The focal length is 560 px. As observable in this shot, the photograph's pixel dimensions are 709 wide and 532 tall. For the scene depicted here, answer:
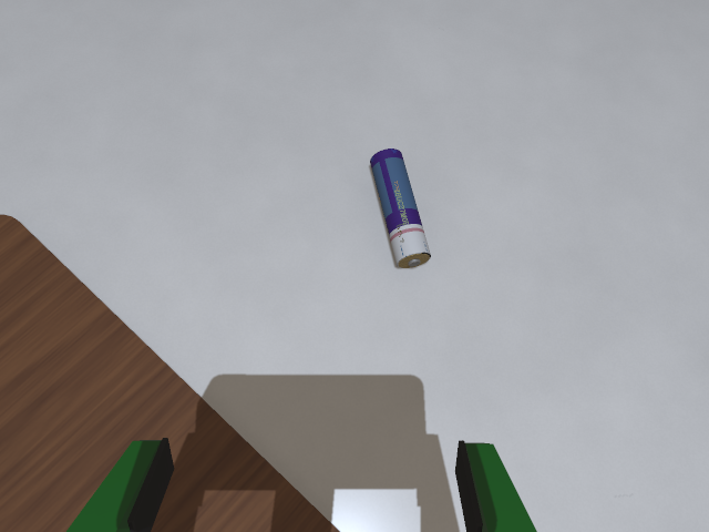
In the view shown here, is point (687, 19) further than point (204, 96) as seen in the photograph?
Yes

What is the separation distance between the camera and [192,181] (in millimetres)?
241

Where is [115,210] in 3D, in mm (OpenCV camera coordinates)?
(-101, -24, 234)

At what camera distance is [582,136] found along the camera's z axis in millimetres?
259

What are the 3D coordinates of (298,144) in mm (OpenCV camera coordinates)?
(-25, -55, 251)

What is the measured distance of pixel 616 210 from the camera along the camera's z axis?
0.244m

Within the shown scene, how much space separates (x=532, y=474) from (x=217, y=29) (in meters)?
0.246

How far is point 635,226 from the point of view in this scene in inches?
9.49

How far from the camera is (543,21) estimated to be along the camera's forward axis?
0.944 feet

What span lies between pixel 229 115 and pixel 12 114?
97mm

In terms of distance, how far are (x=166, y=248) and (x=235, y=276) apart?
3.1cm

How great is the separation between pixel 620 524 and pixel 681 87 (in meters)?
0.207

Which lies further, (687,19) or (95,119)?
(687,19)

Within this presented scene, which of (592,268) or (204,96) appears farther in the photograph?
(204,96)

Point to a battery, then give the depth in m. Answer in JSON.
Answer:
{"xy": [399, 208], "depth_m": 0.224}

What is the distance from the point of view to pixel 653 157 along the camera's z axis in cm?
25.6

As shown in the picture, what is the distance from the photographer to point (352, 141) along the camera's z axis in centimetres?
25.3

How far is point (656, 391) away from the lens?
0.212 meters
